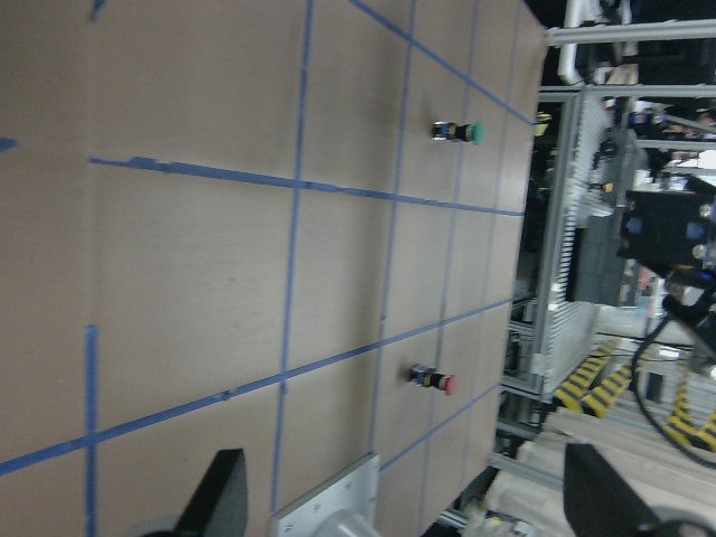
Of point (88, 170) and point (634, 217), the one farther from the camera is point (88, 170).
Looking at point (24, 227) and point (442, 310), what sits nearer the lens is point (24, 227).
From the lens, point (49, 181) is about 0.369 m away.
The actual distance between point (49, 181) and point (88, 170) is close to 0.029 m.
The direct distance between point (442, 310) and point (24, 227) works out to 0.696 m.
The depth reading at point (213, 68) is 0.459 m.
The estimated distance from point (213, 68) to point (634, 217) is 0.363 m.
